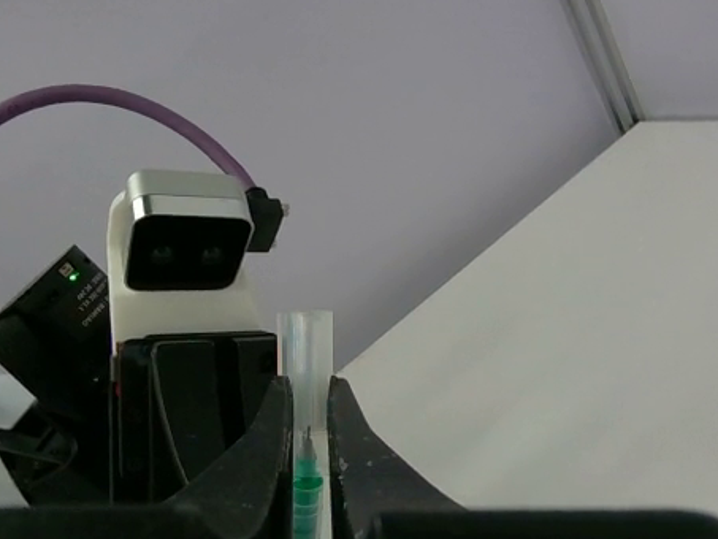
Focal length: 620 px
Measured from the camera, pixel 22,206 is 63.5 cm away.
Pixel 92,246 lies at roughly 66.7 cm from the camera.
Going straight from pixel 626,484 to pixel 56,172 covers 60.3 cm.
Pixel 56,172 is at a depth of 64.1 cm.
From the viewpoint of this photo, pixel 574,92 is 87.2 cm away.
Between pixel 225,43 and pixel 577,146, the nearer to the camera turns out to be pixel 225,43.
